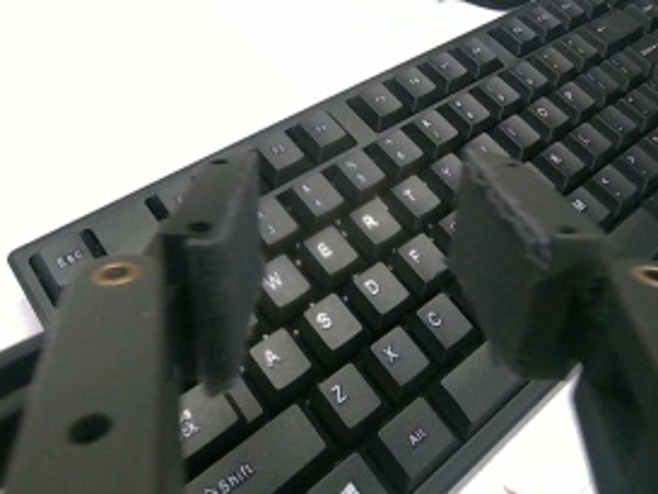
What's the depth of pixel column 34, row 319 in this frame (cm)? Use a full sentence.
The camera sees pixel column 34, row 319 at a depth of 15.9 cm.

Please compare pixel column 444, row 333 and pixel column 611, row 100 and say which is nearer to the camera. Use a full sentence.
Pixel column 444, row 333 and pixel column 611, row 100 differ in depth, and the closer of them is pixel column 444, row 333.

Could you estimate how far pixel column 555, row 275 is from the camera (cm)? Use a full sentence.
Pixel column 555, row 275 is at a depth of 8.1 cm.

